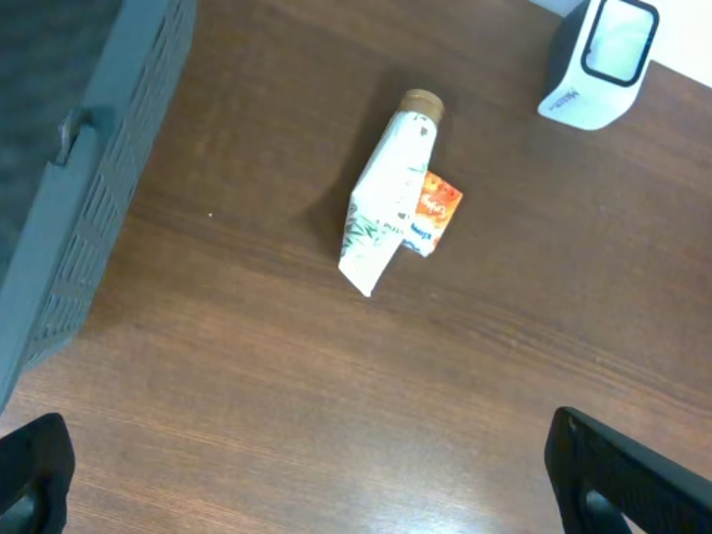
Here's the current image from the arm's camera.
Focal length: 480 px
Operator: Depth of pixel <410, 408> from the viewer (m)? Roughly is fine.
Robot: 0.50 meters
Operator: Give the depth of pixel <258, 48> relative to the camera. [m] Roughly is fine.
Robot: 0.51 meters
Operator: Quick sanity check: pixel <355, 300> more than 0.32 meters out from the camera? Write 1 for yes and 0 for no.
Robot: 1
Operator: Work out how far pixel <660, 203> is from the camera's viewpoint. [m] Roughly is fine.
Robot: 0.63 meters
